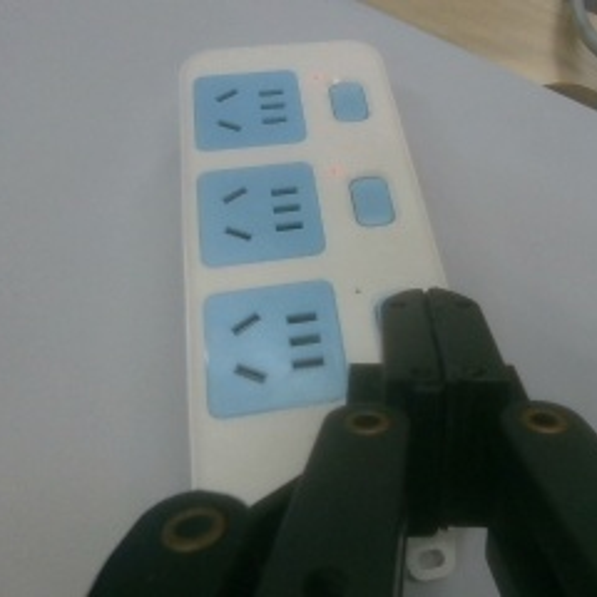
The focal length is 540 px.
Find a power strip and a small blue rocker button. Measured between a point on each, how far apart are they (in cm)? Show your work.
Power strip: pixel (307, 220), depth ≈ 15.6 cm
Small blue rocker button: pixel (369, 190), depth ≈ 16.3 cm
Gap across the image ≈ 2.0 cm
Depth gap = 16.3 - 15.6 = 0.7 cm
Distance = √(gap across the image² + depth gap²) = √(2.0² + 0.7²) = 2.1 cm
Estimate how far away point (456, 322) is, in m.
0.103
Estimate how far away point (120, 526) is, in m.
0.142
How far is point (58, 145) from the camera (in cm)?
20.1
